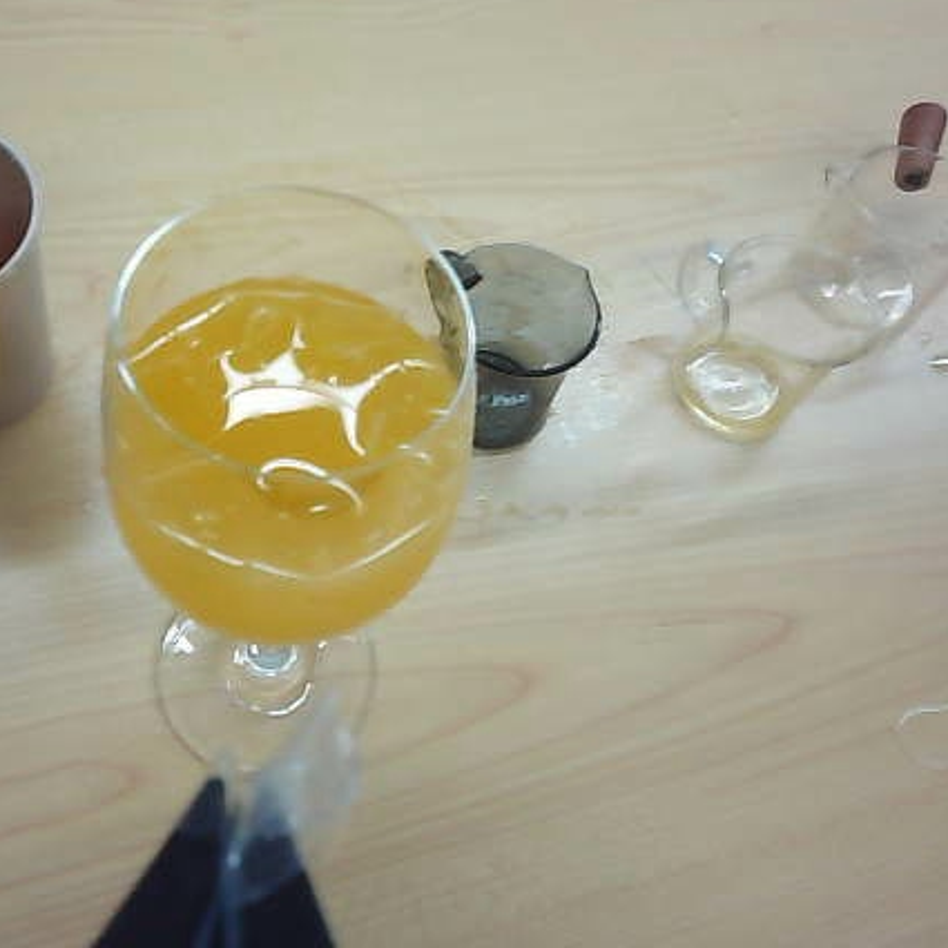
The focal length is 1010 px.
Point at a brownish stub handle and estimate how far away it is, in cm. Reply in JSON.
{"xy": [922, 123], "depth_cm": 45.1}
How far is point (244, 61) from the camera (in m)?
0.50
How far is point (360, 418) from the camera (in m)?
0.20
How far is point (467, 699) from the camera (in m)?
0.35
